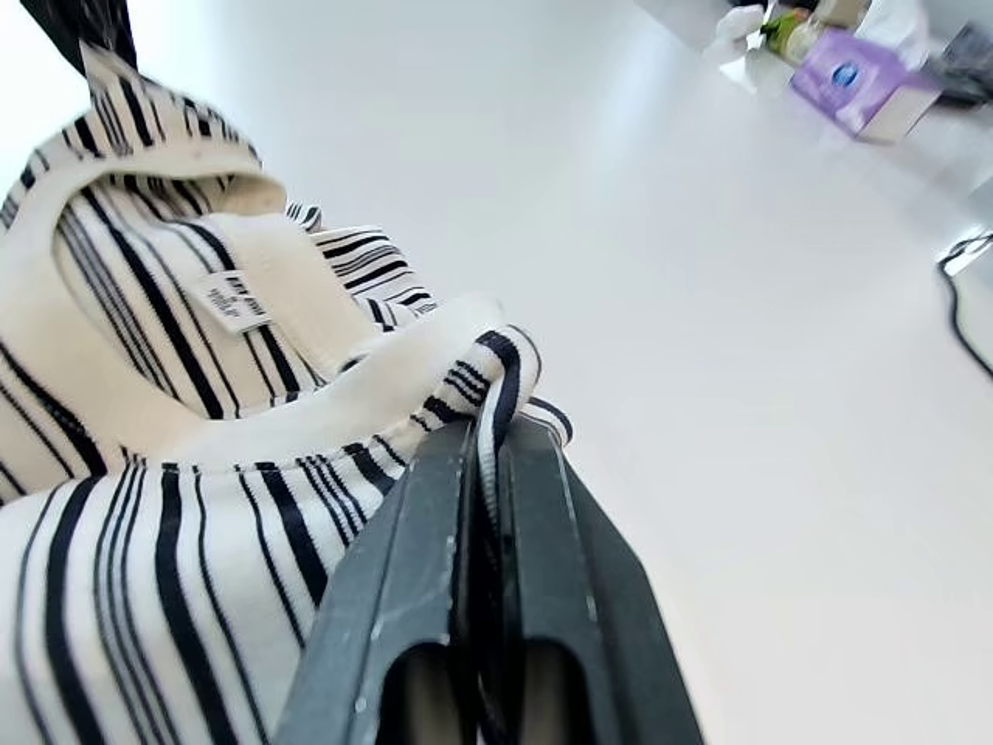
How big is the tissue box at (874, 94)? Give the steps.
Real size ~ 15.3 cm
Edge pixels: (813, 47), (913, 125)
Apparent size = sqrt((913 - 813)**2 + (125 - 47)**2) = 127 px
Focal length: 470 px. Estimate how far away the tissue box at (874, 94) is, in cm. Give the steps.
Distance from the camera = focal length * real size / apparent size = 470 * 15.3 / 127 = 56.6 cm
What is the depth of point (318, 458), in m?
0.103
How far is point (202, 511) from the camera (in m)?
0.095
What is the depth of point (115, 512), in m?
0.094
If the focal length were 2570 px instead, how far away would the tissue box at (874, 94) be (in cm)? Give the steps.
Distance from the camera = focal length * real size / apparent size = 2570 * 15.3 / 127 = 309.6 cm
